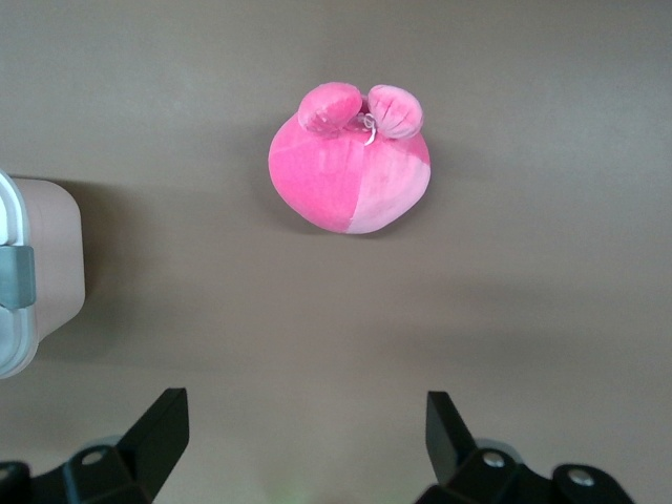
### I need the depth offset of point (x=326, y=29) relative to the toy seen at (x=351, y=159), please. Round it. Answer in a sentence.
The camera's distance to point (x=326, y=29) is greater than its distance to the toy seen at (x=351, y=159) by 0.11 metres.

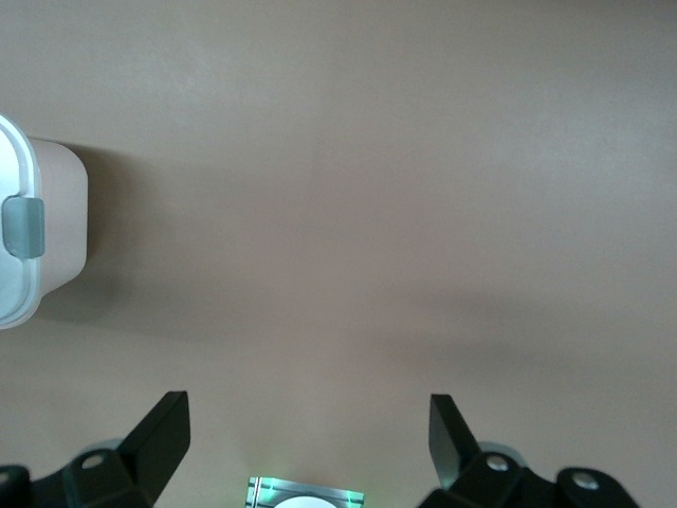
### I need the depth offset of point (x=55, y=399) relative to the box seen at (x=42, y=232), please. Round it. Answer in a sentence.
The camera's distance to point (x=55, y=399) is greater than its distance to the box seen at (x=42, y=232) by 0.21 metres.

